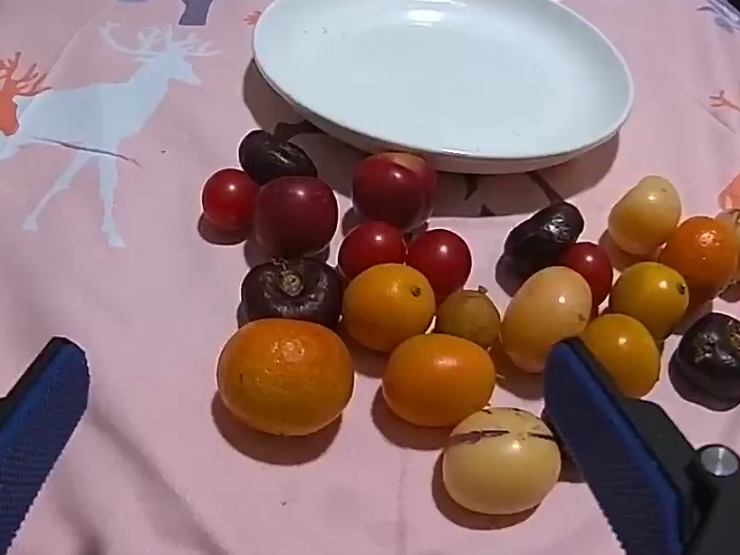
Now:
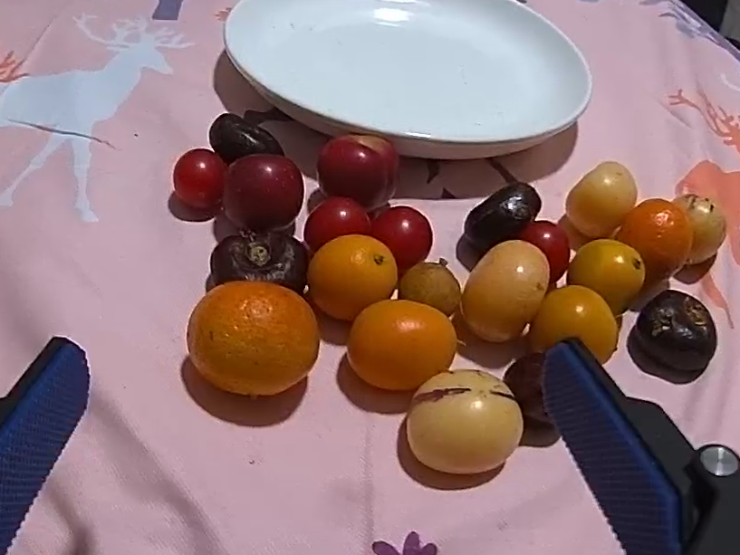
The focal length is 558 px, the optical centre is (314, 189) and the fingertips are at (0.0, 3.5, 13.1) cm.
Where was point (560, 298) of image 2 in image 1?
[602, 328]
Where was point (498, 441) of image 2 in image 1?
[535, 482]
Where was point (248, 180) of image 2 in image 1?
[280, 205]
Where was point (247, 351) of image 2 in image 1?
[280, 395]
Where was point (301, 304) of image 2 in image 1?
[334, 343]
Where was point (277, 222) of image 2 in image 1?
[310, 247]
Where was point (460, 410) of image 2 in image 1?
[498, 452]
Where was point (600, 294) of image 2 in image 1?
[643, 323]
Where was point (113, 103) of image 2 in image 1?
[140, 118]
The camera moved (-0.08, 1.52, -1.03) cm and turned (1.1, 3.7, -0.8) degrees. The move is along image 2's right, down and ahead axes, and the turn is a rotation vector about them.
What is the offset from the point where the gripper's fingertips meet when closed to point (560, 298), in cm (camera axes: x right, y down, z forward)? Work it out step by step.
Same point in image 1: (602, 328)
Lens distortion: too large to triangulate
Estimated depth ~ 20.8 cm
Right of the camera ~ 10.0 cm
Down from the camera ~ 4.4 cm
From the fingertips = (right, down, depth) - fingertips = (10.0, 4.4, 20.8) - (0.0, 3.5, 13.1) = (10.0, 0.9, 7.7) cm
Would the fingertips close on that exact spot? no
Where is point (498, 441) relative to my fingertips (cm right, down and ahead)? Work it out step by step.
Same point in image 1: (535, 482)
Lens distortion: too large to triangulate
Estimated depth ~ 16.4 cm
Right of the camera ~ 6.1 cm
Down from the camera ~ 8.3 cm
From the fingertips = (right, down, depth) - fingertips = (6.1, 8.3, 16.4) - (0.0, 3.5, 13.1) = (6.1, 4.8, 3.3) cm
Would the fingertips close on that exact spot? no
